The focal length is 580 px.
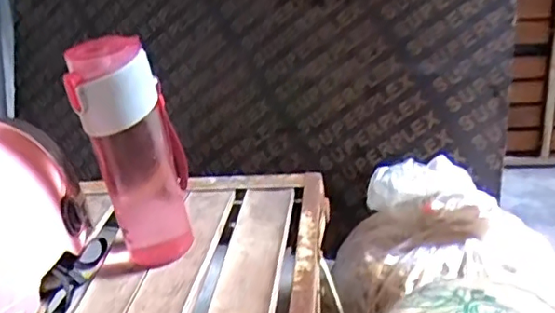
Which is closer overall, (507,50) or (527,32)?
(507,50)

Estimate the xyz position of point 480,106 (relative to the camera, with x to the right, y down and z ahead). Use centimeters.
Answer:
(41.3, -10.2, 118.2)

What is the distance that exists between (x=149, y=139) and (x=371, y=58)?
0.803 metres

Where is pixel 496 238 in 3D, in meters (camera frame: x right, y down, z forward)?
(0.376, 0.140, 0.995)

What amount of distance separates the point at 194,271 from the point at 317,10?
2.754 ft

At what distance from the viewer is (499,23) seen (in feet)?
3.857

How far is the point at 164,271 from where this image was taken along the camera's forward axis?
0.579 meters

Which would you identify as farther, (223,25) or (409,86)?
(223,25)

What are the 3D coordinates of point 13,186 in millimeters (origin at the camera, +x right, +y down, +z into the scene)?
(-230, 26, 505)

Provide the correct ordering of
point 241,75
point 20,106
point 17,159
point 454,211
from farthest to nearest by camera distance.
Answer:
point 20,106 → point 241,75 → point 454,211 → point 17,159

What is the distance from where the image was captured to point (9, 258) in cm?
49.5

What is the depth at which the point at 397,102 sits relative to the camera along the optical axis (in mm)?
1246

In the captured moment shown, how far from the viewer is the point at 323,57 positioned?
1.253m

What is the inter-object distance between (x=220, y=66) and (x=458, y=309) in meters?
0.857

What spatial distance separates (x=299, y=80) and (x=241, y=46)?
0.168m

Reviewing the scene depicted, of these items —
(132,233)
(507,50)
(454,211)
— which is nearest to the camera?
(132,233)

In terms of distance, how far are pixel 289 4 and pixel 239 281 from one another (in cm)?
86.9

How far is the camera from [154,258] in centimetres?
59.0

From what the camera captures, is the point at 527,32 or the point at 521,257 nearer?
the point at 521,257

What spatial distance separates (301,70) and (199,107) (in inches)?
11.40

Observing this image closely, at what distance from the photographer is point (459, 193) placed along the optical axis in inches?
39.38

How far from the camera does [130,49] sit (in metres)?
0.518

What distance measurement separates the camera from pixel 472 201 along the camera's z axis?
99.2 cm
